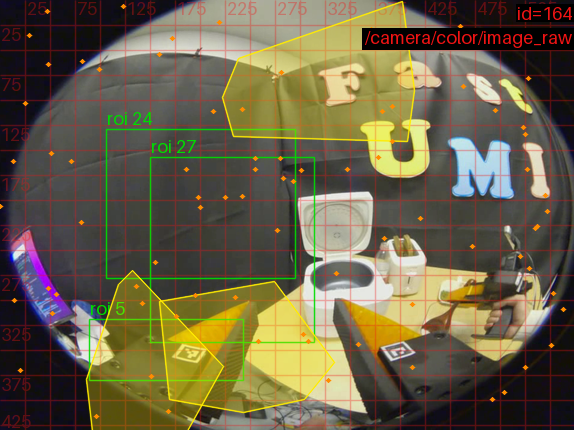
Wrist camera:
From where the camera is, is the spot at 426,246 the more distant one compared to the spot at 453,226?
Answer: Yes
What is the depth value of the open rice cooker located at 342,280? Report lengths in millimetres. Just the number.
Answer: 693
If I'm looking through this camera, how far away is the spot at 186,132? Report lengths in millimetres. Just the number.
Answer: 731
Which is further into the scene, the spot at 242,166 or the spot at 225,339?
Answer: spot at 242,166
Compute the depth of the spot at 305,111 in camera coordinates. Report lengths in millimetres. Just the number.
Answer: 1040
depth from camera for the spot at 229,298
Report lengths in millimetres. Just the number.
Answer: 944
